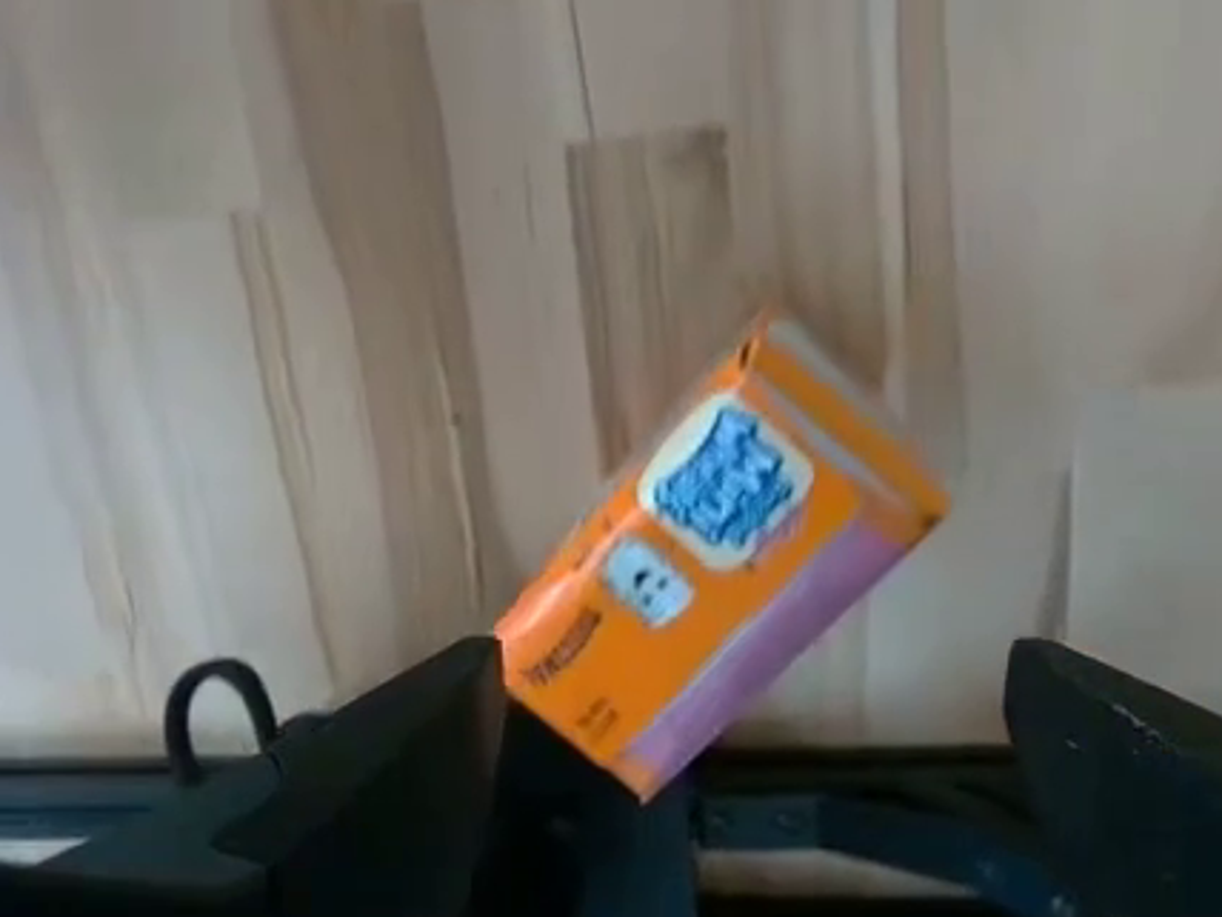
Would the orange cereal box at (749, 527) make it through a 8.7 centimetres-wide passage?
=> Yes.
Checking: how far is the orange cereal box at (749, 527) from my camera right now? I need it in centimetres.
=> Approx. 14.0 centimetres.
